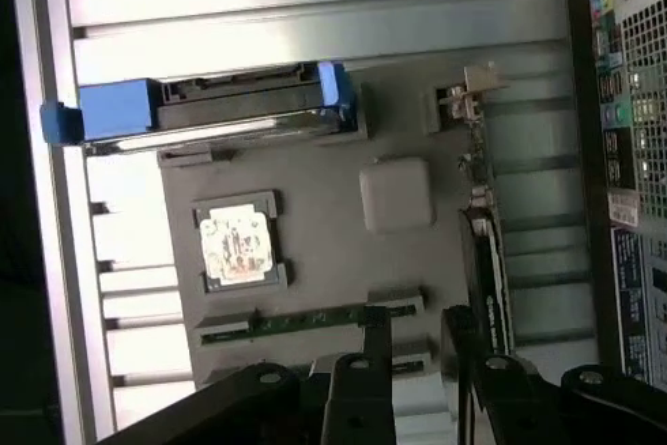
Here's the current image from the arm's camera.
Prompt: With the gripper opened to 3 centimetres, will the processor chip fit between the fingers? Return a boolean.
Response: false

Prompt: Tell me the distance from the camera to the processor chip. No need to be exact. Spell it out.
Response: thirty-four centimetres

